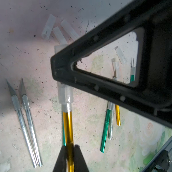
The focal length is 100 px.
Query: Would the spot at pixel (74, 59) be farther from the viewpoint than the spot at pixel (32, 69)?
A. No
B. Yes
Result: A
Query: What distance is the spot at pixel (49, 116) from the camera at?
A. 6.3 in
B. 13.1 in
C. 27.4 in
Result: A
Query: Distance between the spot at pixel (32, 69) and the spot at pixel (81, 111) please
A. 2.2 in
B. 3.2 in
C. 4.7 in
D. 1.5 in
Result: C
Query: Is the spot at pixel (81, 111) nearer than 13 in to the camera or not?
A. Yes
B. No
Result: A
